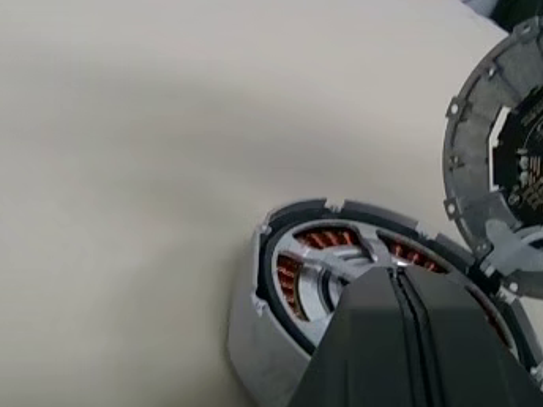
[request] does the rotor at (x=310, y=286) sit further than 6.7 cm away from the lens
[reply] Yes
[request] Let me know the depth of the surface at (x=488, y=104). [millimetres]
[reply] About 168 mm
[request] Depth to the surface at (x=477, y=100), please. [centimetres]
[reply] About 17.0 cm
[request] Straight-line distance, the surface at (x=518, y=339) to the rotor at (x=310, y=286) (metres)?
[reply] About 0.057 m
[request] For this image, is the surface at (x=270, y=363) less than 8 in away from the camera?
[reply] Yes
